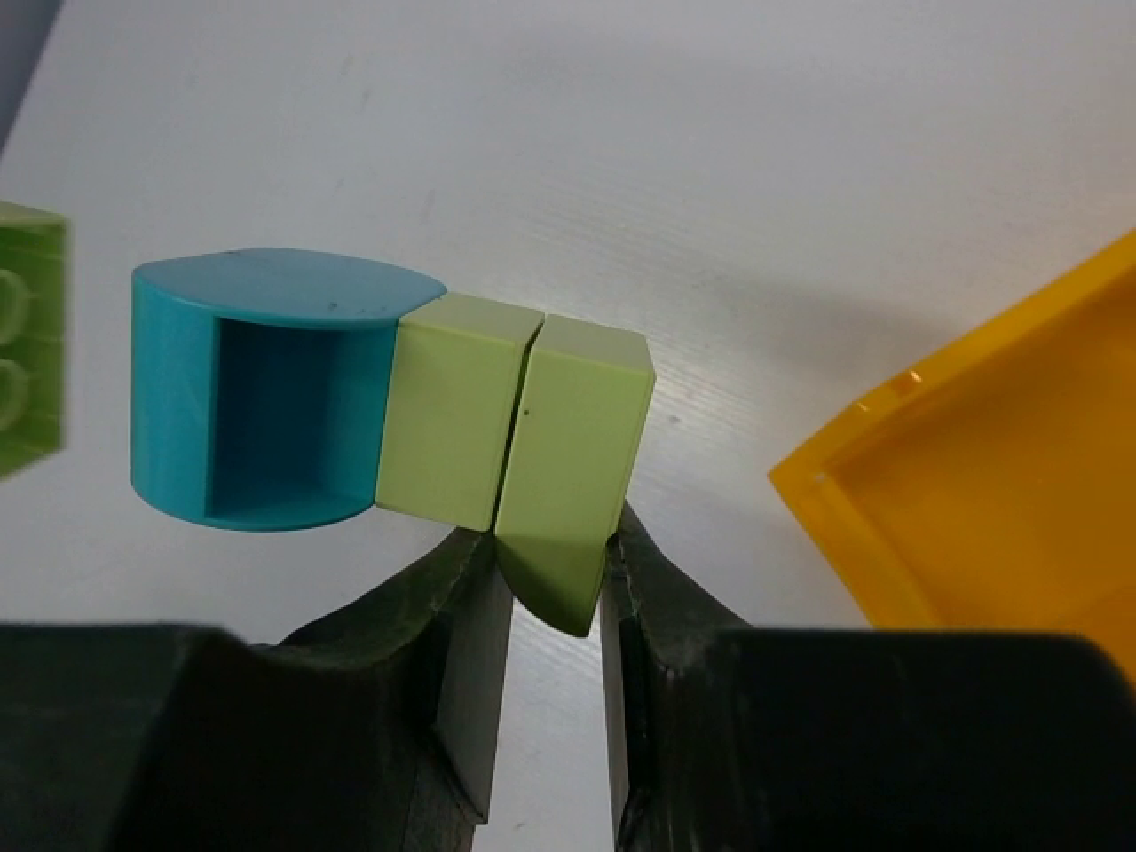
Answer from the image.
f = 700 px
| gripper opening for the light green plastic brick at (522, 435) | 2.1 cm |
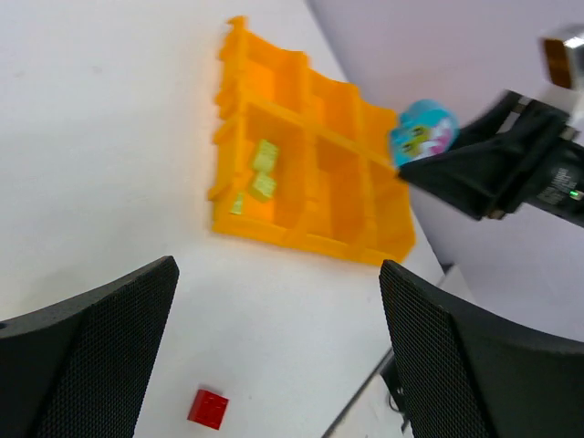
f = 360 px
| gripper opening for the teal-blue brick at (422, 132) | 5.6 cm |
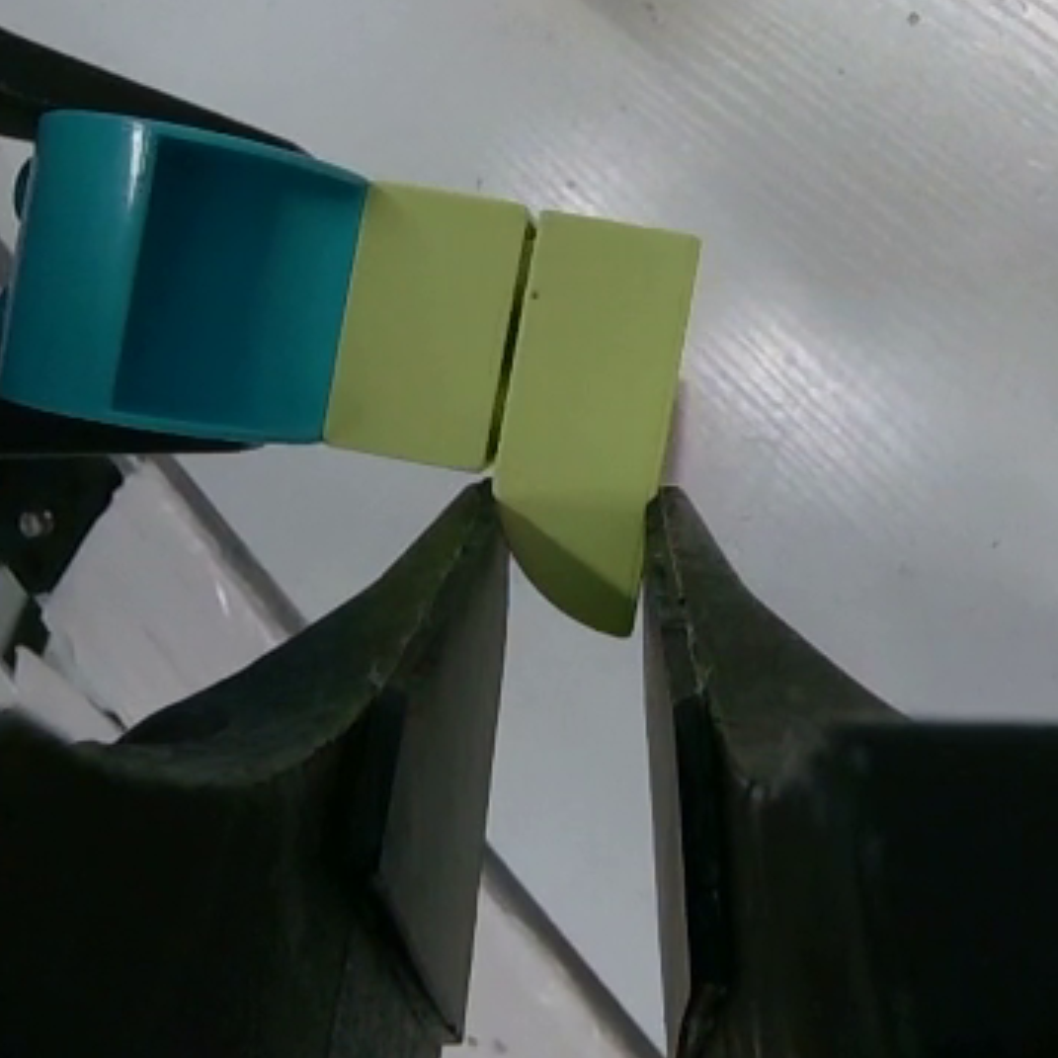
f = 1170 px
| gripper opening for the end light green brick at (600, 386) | 1.9 cm |
